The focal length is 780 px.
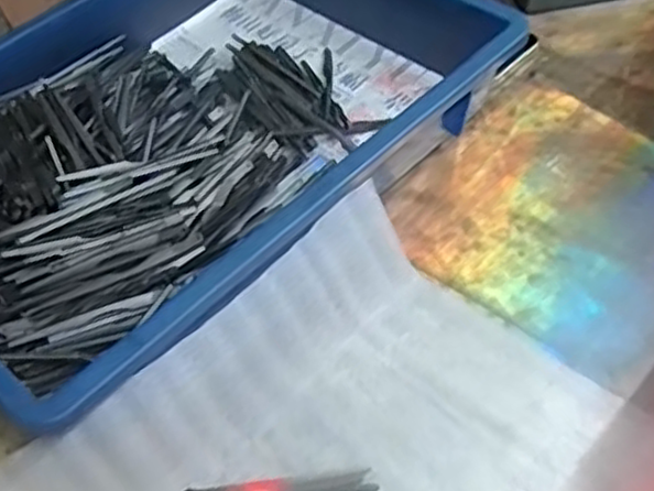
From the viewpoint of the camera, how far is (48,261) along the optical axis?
43.8 centimetres

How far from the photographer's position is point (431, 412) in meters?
0.451

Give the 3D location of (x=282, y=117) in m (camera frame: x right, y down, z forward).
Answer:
(-0.034, -0.096, 0.579)

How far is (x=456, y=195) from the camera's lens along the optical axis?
1.842 ft

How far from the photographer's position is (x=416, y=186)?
0.568 m

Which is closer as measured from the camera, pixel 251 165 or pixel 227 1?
pixel 251 165

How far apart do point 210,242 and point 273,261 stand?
0.041 m

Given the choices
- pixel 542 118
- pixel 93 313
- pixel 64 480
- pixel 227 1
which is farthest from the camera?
pixel 227 1

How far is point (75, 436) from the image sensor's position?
40.1 centimetres

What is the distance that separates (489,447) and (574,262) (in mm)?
150

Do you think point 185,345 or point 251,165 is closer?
point 185,345

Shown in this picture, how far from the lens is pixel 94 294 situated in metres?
0.441

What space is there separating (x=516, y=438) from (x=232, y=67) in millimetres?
355

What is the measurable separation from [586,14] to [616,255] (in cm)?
25.5

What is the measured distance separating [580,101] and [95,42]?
0.374 m

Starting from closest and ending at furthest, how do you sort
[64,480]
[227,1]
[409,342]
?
1. [64,480]
2. [409,342]
3. [227,1]

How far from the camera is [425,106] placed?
507mm

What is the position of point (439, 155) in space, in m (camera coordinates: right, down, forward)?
(0.082, -0.066, 0.584)

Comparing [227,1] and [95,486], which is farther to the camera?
[227,1]

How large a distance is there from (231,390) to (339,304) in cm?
8.8

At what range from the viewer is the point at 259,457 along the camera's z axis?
436mm

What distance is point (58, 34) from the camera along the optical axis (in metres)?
0.569

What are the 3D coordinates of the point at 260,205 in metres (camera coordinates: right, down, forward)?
(-0.042, -0.025, 0.484)
